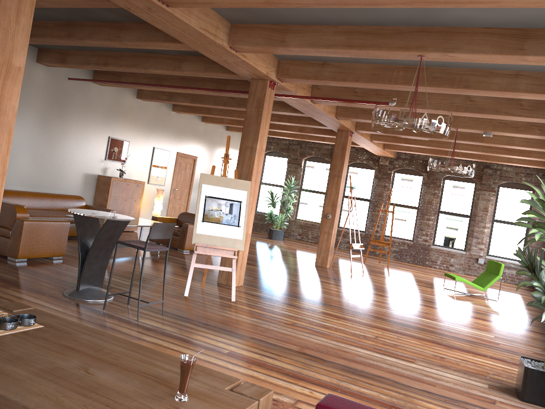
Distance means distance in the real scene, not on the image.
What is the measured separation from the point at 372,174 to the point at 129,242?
1209cm

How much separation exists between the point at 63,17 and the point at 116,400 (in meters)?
6.51

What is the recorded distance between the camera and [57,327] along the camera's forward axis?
2.87m

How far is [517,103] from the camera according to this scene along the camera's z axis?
765 centimetres

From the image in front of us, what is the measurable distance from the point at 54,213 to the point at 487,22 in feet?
26.0

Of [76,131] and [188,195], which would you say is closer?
[76,131]

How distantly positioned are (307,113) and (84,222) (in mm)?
5461

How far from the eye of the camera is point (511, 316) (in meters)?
9.47

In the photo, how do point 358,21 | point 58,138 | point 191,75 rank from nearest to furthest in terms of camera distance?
point 358,21 < point 191,75 < point 58,138

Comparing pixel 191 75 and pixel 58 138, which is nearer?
pixel 191 75

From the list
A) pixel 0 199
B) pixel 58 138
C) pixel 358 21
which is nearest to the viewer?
pixel 0 199

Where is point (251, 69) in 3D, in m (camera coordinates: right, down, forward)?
(-0.29, -1.85, 7.13)

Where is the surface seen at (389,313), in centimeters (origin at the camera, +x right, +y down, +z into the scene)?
(171, 159, 781)

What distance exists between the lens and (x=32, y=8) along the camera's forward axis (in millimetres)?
3889

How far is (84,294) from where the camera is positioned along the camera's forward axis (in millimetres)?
5628

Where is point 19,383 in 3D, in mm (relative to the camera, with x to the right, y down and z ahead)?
(-1011, 715, 2101)

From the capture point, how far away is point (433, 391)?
4629mm

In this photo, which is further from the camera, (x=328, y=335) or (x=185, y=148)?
(x=185, y=148)

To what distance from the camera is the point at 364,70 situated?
7.08 m

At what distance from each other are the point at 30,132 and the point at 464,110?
7668 millimetres

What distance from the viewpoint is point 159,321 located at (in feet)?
17.4

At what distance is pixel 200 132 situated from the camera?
49.4 feet

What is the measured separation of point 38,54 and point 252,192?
5.15 meters
